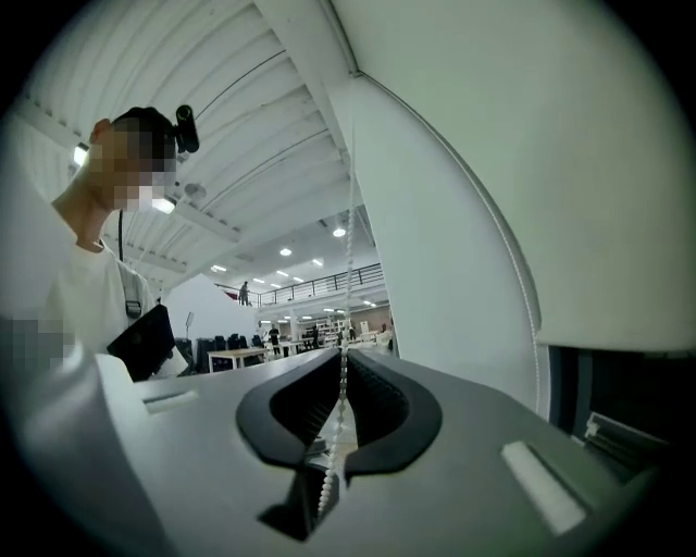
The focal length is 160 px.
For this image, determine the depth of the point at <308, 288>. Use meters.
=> around 4.35 meters
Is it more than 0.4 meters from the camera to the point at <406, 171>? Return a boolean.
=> false
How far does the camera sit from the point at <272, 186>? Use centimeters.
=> around 153 centimeters
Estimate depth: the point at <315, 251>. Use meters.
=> around 3.78 meters
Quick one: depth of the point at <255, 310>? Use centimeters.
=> around 432 centimeters
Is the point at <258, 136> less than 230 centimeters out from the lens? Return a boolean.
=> true
